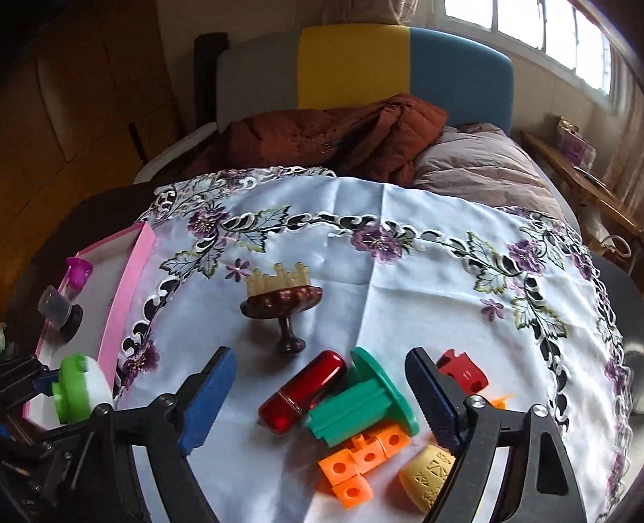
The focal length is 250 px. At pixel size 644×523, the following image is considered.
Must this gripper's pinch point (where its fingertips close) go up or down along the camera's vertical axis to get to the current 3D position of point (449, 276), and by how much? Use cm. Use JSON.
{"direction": "up", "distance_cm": 4.2}

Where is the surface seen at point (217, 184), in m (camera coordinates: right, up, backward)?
(-0.174, 0.164, -0.369)

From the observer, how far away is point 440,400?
7.4 centimetres

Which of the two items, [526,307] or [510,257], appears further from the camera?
[510,257]

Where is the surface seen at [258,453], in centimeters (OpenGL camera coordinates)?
(-4.4, -12.4, -14.3)

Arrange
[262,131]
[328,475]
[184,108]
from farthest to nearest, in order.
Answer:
[184,108]
[262,131]
[328,475]

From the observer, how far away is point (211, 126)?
2.651ft

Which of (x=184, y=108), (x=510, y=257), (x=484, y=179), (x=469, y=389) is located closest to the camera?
(x=469, y=389)

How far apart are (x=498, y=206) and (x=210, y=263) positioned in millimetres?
473

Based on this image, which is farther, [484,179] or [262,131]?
[262,131]

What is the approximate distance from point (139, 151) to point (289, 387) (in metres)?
1.40

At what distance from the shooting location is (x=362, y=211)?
0.30 metres

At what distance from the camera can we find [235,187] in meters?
0.36

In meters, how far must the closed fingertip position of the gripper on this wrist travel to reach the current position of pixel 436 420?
0.07

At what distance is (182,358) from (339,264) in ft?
0.58

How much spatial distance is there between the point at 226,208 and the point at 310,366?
0.27 metres

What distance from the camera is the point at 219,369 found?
0.09 metres

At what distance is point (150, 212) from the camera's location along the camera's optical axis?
356mm

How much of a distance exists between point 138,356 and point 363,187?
356 millimetres

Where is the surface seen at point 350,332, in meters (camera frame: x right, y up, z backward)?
(0.025, -0.043, -0.203)

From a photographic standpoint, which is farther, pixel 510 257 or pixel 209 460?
pixel 510 257

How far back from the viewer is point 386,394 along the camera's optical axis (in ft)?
0.46

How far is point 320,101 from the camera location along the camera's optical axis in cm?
68.3

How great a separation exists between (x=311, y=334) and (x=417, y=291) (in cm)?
10.9

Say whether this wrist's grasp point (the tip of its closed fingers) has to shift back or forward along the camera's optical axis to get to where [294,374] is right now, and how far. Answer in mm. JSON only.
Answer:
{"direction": "forward", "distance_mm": 54}

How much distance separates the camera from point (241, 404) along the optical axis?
16.7 centimetres

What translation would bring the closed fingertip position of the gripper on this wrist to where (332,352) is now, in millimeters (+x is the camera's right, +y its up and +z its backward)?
(8, -15, -46)
